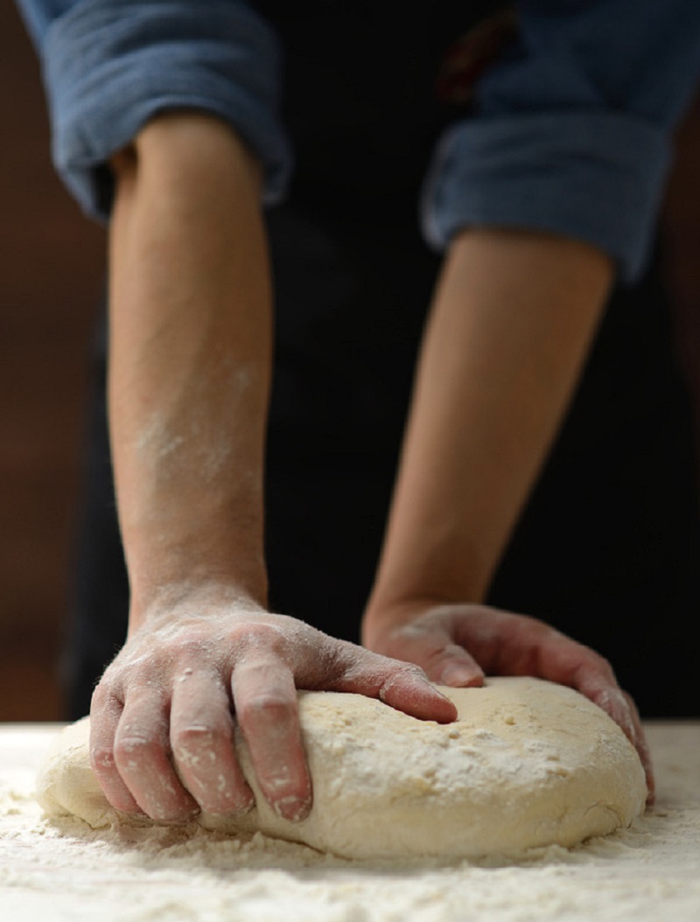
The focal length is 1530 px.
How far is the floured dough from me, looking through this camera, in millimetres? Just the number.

697

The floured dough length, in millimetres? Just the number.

280

